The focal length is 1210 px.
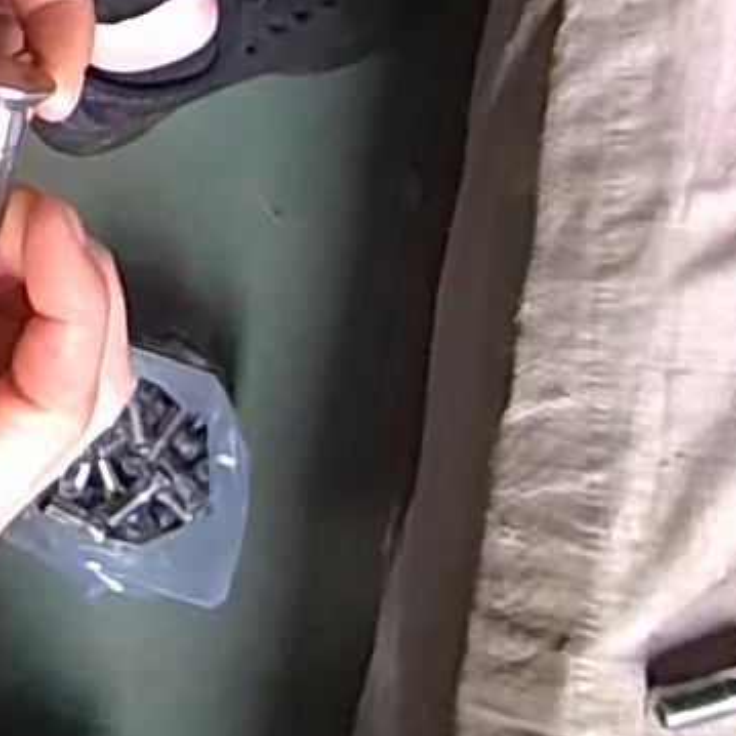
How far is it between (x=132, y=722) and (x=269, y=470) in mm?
149

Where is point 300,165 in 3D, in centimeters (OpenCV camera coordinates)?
(-3.8, -11.4, 68.1)

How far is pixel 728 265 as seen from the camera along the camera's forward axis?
389 mm

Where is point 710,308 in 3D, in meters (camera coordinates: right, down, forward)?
(0.101, -0.020, 0.387)

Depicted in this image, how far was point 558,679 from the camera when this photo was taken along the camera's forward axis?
0.380 m

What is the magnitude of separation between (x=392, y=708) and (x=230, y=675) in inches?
5.23

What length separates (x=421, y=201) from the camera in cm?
69.5

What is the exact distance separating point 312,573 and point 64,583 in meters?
0.135

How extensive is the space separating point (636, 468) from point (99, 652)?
0.382 m

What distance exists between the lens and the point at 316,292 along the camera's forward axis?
0.693m

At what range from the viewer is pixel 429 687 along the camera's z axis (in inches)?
22.24

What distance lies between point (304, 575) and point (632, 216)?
361mm

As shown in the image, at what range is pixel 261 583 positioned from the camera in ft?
2.257

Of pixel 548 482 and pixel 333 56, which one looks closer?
pixel 548 482

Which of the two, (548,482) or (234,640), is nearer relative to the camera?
(548,482)

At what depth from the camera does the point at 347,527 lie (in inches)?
27.17

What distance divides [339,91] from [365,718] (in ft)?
1.064

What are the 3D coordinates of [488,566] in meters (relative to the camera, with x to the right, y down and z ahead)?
(0.035, 0.060, 0.402)

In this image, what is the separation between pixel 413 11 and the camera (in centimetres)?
67.0

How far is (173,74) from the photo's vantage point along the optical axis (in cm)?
58.3
